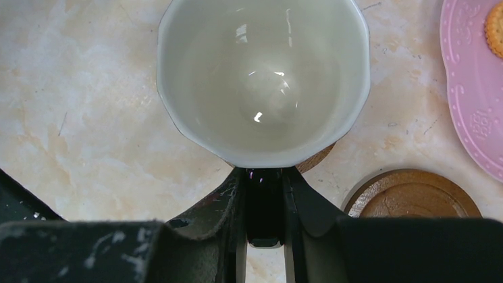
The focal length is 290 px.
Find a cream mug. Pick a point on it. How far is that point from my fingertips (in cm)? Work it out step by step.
Where the fingertips would meet: at (268, 166), depth ≈ 14.9 cm
Cream mug: at (262, 53), depth ≈ 13.9 cm
Forward = object depth - fingertip depth = 13.9 - 14.9 = -1.0 cm
Right of the fingertips ≈ -0.2 cm
Down from the fingertips ≈ -5.5 cm
Straight-line distance = √(forward² + right² + down²) = √((-1.0)² + (-0.2)² + (-5.5)²) = 5.6 cm
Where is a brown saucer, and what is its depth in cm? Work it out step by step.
Position in the image: (416, 193)
Opposite edges: (354, 193), (466, 193)
Size in pixels = 466 - 354 = 112 px
Physical size ≈ 8.4 cm
Distance from the camera = focal length · physical size / size in pixels = 290 · 8.4 / 112 = 21.8 cm
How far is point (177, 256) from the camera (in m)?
0.031
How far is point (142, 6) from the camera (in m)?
0.235
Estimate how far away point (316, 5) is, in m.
0.115
